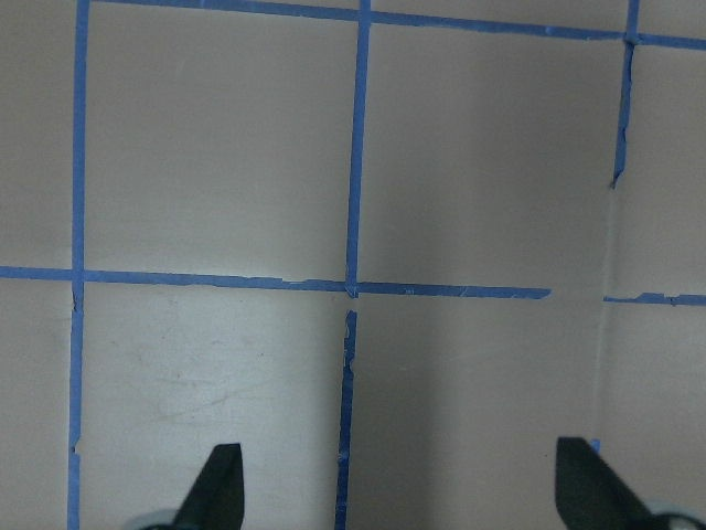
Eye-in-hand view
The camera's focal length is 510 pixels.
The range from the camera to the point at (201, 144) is 44.9cm.
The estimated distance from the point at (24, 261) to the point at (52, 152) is 9.7cm.
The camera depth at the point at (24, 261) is 44.5cm.
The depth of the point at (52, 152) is 44.1cm.
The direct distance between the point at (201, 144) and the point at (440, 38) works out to 23.3cm.
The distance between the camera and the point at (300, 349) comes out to 46.7cm.
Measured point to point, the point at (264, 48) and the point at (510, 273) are 30.0cm apart.
